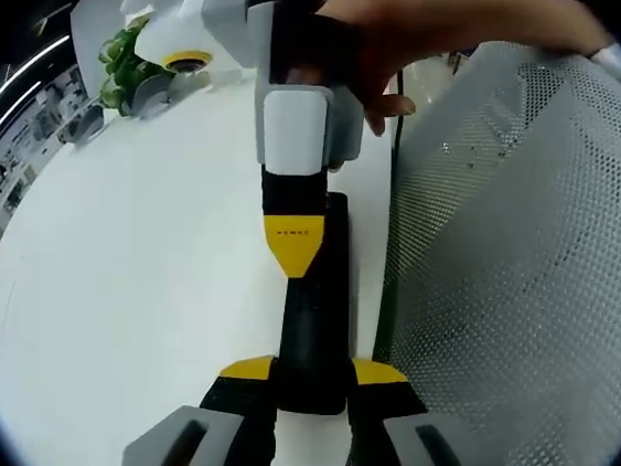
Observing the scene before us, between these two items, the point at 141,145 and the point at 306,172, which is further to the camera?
the point at 141,145

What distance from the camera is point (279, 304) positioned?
141mm

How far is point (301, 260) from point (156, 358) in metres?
0.123

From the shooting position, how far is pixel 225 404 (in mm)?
63

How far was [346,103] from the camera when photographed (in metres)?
0.075

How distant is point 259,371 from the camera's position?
8.5 centimetres

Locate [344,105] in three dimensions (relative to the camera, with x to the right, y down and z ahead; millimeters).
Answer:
(12, -46, 75)

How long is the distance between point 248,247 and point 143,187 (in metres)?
0.173

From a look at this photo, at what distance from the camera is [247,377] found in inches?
3.19

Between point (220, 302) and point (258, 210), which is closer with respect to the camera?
point (220, 302)

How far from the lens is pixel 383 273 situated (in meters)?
0.149

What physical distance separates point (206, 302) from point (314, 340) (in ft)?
0.274

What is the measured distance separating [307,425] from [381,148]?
257 millimetres

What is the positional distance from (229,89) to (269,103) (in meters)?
0.442

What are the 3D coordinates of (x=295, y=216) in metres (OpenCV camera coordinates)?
(-0.006, -0.006, 0.095)

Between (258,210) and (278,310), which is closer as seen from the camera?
(278,310)

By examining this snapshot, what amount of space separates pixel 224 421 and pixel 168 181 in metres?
0.242

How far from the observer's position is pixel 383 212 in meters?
0.180

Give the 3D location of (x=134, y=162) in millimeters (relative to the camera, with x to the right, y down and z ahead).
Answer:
(-256, -104, 256)

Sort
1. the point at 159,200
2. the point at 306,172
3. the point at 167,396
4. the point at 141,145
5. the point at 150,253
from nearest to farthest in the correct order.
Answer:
1. the point at 306,172
2. the point at 167,396
3. the point at 150,253
4. the point at 159,200
5. the point at 141,145

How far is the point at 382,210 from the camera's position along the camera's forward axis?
182mm

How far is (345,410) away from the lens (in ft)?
0.324

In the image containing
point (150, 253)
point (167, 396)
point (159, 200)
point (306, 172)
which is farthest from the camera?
point (159, 200)
